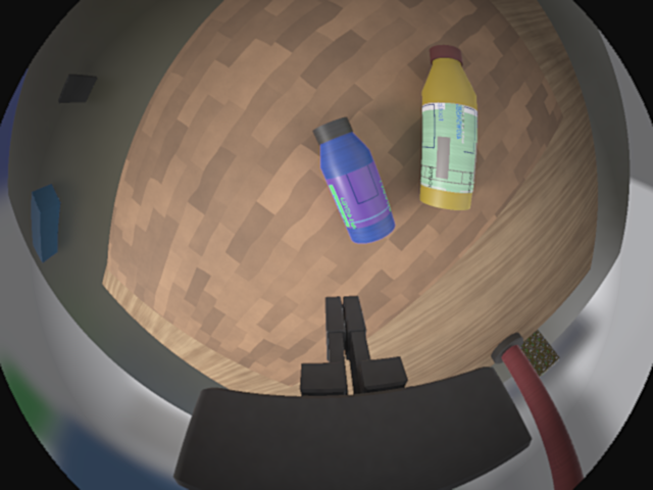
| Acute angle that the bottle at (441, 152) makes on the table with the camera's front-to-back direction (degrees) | 0 deg |
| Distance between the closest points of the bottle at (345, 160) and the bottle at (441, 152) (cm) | 3 centimetres |
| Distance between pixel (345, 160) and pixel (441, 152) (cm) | 8 centimetres |
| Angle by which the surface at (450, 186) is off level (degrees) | 26 deg |
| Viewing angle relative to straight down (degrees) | 25 deg |
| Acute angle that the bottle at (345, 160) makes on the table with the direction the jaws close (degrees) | 68 deg |
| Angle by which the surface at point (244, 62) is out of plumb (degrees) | 90 deg |
